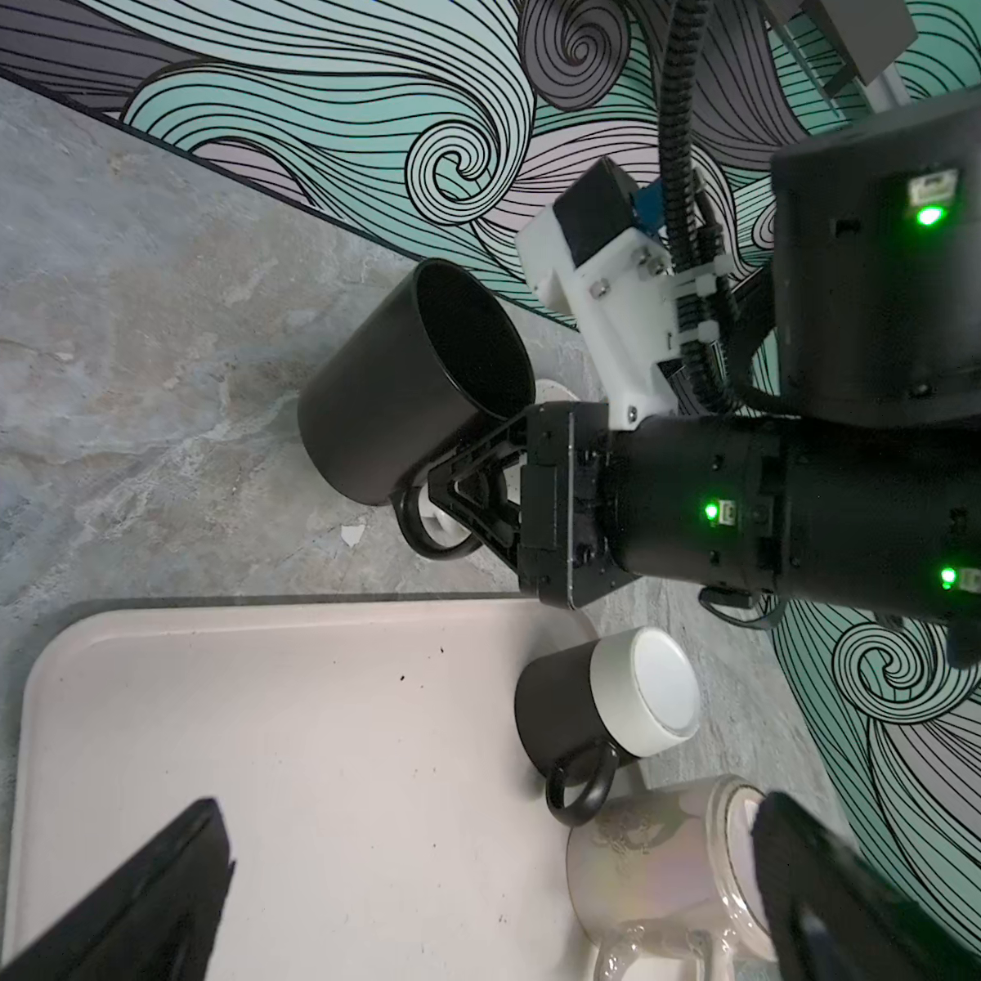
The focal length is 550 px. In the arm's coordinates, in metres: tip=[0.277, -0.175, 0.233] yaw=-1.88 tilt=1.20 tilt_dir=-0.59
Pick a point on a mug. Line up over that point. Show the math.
Mug: pixel (606, 696)
Spot straight below the gripper: (179, 904)
Offset right in the picture ≈ 0.200 m
Offset up in the picture ≈ 0.102 m
Picture right, in the arm's axes = (cos(yaw), sin(yaw)) = (cos(-1.88), sin(-1.88)) = (-0.304, -0.953)
Picture up, in the arm's axes = (-sin(yaw), cos(yaw)) = (0.953, -0.304)
Move = offset right * picture right + offset up * picture up = 0.200 * (-0.304, -0.953) + 0.102 * (0.953, -0.304) = (0.036, -0.222) m
Target = tip + move = (0.277, -0.175) + (0.036, -0.222) = (0.313, -0.397) m
Distance to move = sqrt(0.036^2 + (-0.222)^2) = 0.225 m
Lined up before moving (within 0.02 m)? 0.225 >= 0.02, so no
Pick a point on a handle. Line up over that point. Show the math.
Handle: pixel (584, 808)
Spot straight below the gripper: (179, 904)
Offset right in the picture ≈ 0.200 m
Offset up in the picture ≈ 0.047 m
Picture right, in the arm's axes = (cos(yaw), sin(yaw)) = (cos(-1.88), sin(-1.88)) = (-0.304, -0.953)
Picture up, in the arm's axes = (-sin(yaw), cos(yaw)) = (0.953, -0.304)
Move = offset right * picture right + offset up * picture up = 0.200 * (-0.304, -0.953) + 0.047 * (0.953, -0.304) = (-0.016, -0.205) m
Target = tip + move = (0.277, -0.175) + (-0.016, -0.205) = (0.261, -0.380) m
Distance to move = sqrt((-0.016)^2 + (-0.205)^2) = 0.206 m
Lined up before moving (within 0.02 m)? 0.206 >= 0.02, so no
